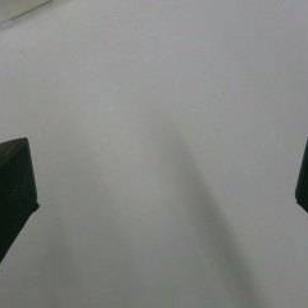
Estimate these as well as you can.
[INFO] pixel (127, 171) distance from viewpoint (cm): 18.0
[INFO] 3D distance between pixel (10, 99) and pixel (227, 122) (cm): 15.2
[INFO] line length pixel (143, 94) to pixel (273, 291) (cm): 14.5
[INFO] distance pixel (127, 171) to pixel (135, 41) (cm): 9.8
[INFO] range to pixel (227, 122) (cm): 18.7
[INFO] distance camera to pixel (273, 291) (cm): 15.8
